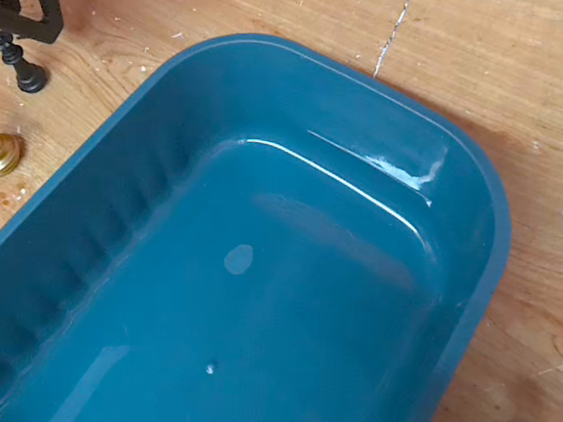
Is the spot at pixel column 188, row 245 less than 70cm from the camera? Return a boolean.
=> True
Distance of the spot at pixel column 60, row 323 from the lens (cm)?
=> Roughly 27.1cm from the viewpoint.
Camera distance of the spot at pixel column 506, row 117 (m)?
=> The camera is 0.317m from the spot at pixel column 506, row 117.
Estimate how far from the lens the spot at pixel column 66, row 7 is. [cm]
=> Depth: 38.1cm.
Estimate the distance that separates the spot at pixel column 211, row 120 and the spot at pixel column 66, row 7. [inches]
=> Just about 6.4in.
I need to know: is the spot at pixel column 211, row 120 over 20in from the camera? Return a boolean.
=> False
